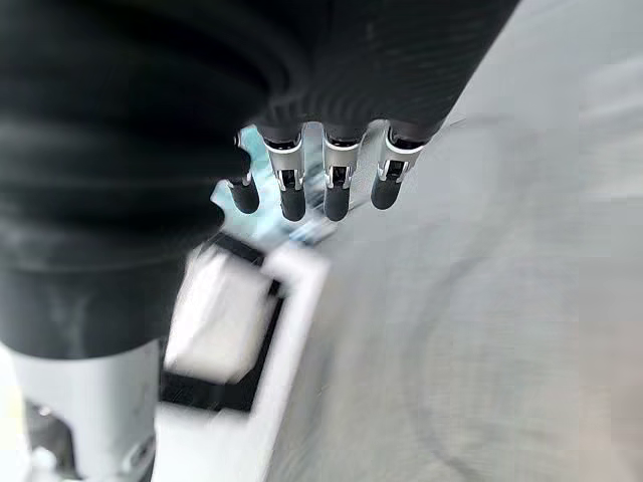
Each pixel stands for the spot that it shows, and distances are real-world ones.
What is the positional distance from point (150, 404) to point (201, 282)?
75.5 cm

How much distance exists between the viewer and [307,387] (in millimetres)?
1047

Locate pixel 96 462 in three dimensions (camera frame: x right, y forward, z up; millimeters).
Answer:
(-46, 69, -44)

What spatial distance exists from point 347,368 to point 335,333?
0.426 ft

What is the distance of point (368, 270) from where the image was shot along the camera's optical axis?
1.055 meters

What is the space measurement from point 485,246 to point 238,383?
829 mm

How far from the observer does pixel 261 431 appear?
105.4 cm

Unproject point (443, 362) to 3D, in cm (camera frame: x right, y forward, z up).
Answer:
(31.7, 73.7, -23.4)

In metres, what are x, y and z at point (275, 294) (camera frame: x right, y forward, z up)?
(-0.111, 1.137, -0.123)

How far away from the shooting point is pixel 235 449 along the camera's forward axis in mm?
1004

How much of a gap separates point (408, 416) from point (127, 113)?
84.5 cm

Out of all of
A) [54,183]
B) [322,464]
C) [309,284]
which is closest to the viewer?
[54,183]

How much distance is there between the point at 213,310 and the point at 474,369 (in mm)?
617

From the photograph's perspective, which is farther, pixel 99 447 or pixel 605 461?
pixel 605 461

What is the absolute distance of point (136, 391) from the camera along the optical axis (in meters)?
0.070

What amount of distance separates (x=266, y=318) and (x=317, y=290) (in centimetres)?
23.4

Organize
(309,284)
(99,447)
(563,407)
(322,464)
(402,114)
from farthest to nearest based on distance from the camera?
(309,284), (322,464), (563,407), (402,114), (99,447)

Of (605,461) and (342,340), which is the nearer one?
(605,461)

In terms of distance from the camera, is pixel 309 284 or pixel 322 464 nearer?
pixel 322 464

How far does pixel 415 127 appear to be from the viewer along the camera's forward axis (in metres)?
0.117

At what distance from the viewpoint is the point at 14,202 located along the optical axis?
45 millimetres

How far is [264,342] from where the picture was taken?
1095mm

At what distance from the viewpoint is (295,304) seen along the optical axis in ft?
3.854
